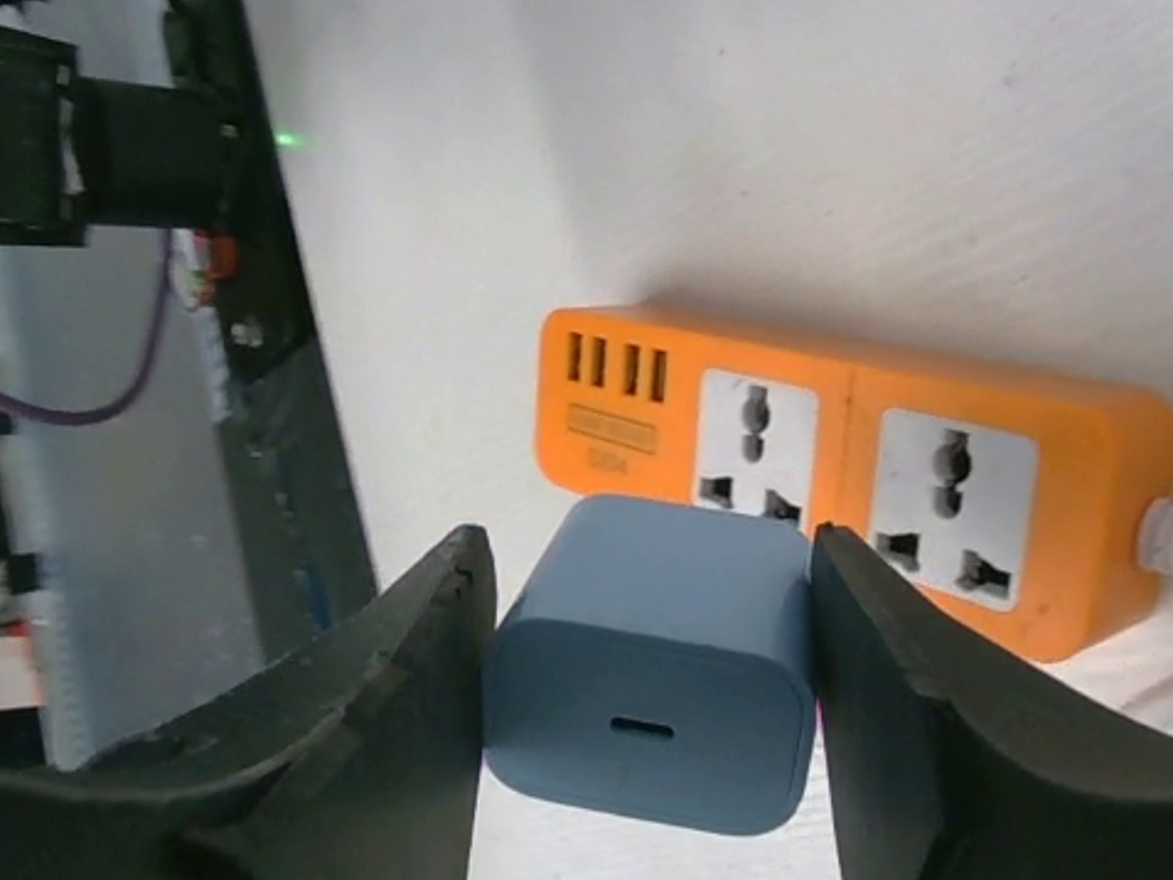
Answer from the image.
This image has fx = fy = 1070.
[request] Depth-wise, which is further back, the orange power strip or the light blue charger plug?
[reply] orange power strip
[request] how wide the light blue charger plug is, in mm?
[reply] 39
